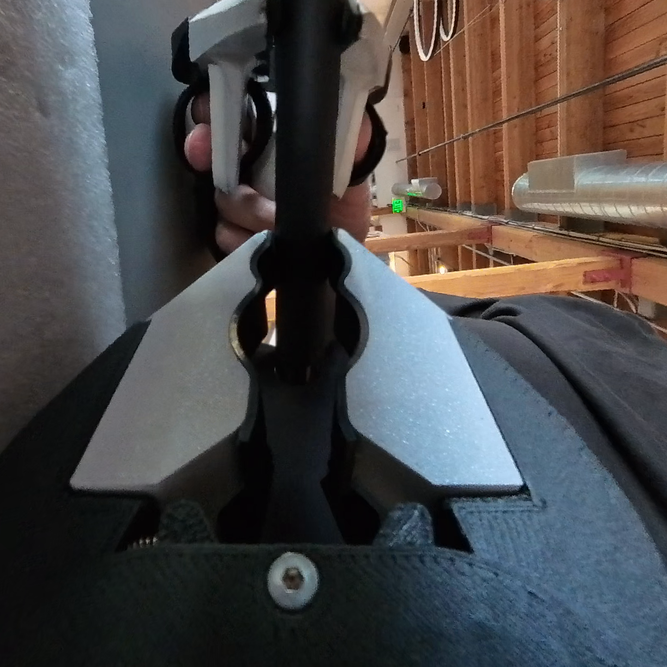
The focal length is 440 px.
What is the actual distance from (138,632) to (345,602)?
22 millimetres

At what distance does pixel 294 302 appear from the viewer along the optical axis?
0.130m

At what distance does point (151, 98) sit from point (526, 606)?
0.187 meters

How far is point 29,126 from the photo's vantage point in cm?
8.5

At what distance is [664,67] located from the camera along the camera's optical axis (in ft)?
9.529

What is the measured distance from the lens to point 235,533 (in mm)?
175

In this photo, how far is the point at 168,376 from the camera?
82 millimetres

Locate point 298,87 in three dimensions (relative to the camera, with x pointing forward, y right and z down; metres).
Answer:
(0.098, -0.009, -0.060)

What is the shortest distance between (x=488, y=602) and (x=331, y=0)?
111 millimetres

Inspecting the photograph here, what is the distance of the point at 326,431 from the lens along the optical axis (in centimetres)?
21.7

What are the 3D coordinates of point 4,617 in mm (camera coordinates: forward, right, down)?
(53, -38, 32)

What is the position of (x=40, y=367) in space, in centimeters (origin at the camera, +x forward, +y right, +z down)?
(8.8, -6.1, 0.6)

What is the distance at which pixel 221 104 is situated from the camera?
13.1 cm

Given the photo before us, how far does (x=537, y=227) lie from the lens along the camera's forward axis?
4.186m

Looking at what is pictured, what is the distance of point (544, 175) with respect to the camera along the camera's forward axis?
3.312m
